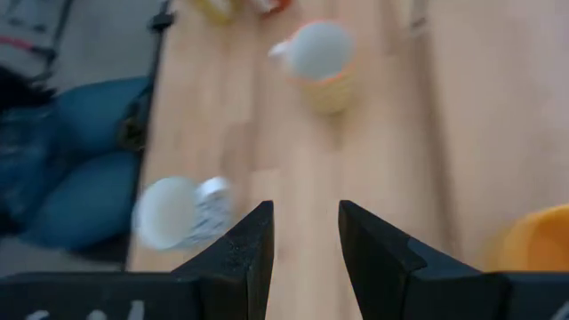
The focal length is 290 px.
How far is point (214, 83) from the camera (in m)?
0.494
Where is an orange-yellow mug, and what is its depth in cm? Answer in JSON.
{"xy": [315, 53], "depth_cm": 36.5}
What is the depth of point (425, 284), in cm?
5.4
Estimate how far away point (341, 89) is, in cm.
33.8
